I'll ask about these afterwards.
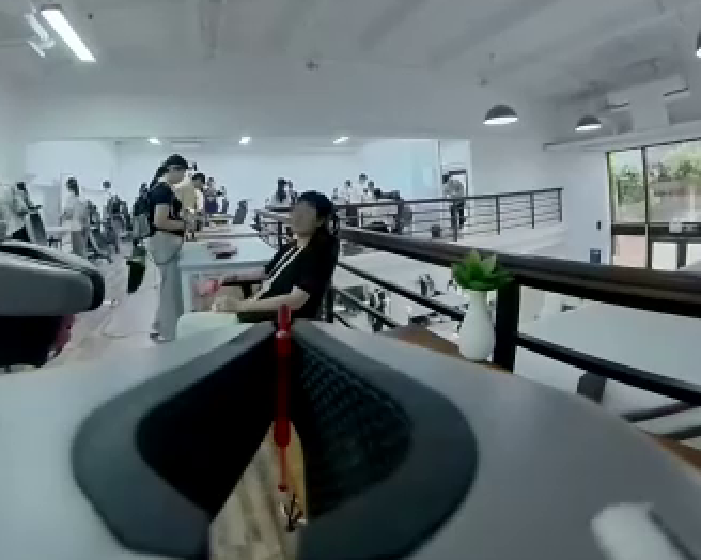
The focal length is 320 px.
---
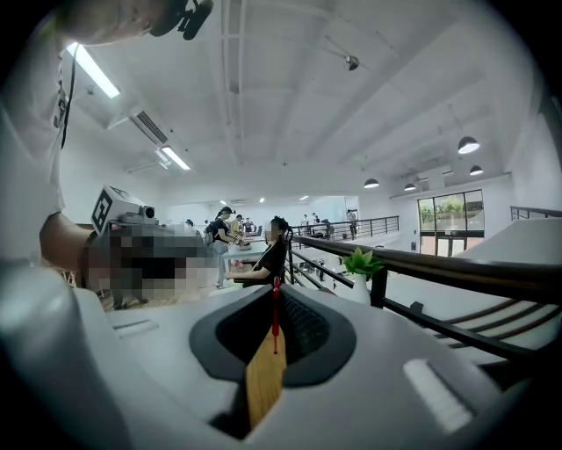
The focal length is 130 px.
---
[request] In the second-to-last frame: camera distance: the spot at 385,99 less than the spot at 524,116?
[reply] Yes.
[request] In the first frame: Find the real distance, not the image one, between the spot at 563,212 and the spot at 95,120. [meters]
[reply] 9.85 metres.
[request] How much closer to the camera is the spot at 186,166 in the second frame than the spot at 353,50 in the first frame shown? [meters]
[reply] 1.33 metres.
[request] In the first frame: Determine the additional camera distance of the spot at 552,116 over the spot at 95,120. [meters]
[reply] 2.88 metres.
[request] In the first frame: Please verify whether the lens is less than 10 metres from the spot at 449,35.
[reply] Yes.
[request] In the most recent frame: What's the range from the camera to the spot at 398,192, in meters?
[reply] 5.76 metres.
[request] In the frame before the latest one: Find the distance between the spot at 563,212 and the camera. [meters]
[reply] 7.16 metres.
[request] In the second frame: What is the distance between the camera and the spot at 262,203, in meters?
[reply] 5.65 metres.
